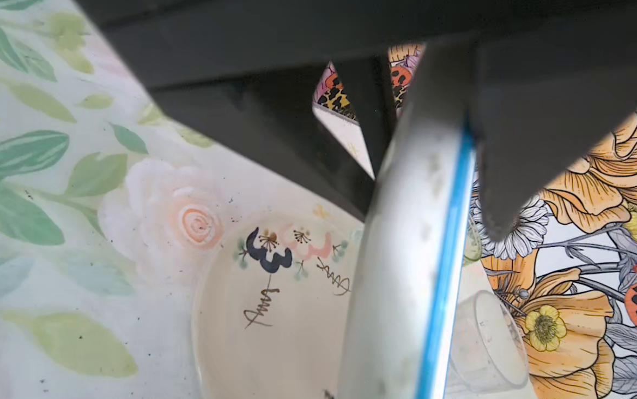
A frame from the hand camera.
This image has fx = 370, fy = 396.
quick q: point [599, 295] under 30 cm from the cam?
No
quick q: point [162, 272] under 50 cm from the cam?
Yes
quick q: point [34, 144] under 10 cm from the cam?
No
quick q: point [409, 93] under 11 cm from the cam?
Yes
